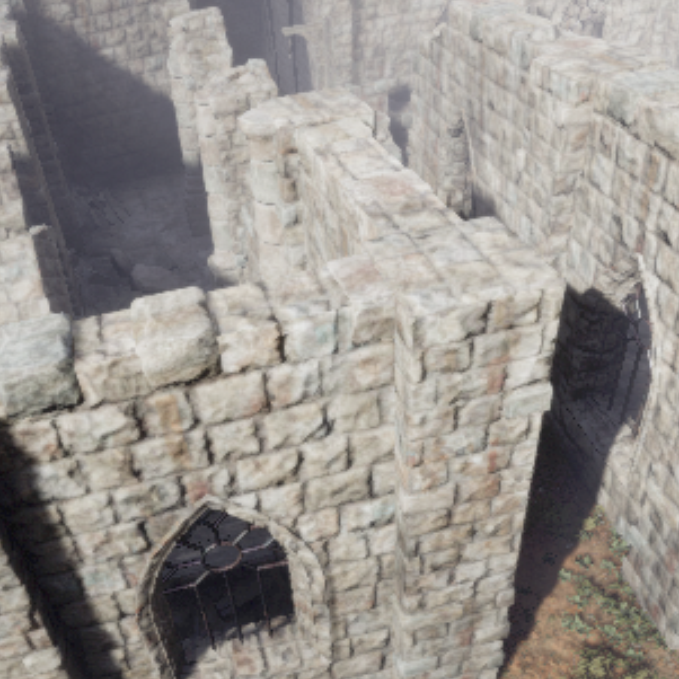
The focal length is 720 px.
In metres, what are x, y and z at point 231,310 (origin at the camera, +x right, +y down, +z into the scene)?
(-0.93, -0.23, 6.03)

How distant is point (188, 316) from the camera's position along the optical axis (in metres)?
5.86

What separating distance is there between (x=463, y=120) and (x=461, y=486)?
1096 cm

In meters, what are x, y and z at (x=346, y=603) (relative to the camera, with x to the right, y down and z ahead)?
(0.05, 3.08, 8.21)

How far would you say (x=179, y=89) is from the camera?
1888cm

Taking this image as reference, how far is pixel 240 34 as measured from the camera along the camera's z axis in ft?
129

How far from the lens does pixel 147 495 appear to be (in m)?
6.41

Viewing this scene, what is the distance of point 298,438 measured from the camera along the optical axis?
6.60 metres

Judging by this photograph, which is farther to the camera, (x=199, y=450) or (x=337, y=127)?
(x=337, y=127)

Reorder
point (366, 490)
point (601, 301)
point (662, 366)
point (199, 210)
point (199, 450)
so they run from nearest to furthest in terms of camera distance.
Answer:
point (199, 450), point (366, 490), point (662, 366), point (601, 301), point (199, 210)

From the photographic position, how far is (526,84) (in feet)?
42.5

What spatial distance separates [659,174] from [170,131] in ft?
60.2

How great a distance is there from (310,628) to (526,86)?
9422mm

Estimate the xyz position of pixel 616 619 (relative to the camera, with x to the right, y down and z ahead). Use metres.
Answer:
(3.86, 4.01, 10.56)

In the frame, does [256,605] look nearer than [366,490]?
No

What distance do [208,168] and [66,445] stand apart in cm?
1059

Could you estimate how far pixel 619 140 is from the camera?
10.5m

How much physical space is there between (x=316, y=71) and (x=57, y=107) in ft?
31.4

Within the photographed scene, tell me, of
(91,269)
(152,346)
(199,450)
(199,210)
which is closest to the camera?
(152,346)

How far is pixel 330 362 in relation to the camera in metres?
6.23

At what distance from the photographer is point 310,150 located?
9.05 meters

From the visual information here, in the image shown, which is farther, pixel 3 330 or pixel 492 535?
pixel 492 535

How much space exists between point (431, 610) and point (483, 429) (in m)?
2.65
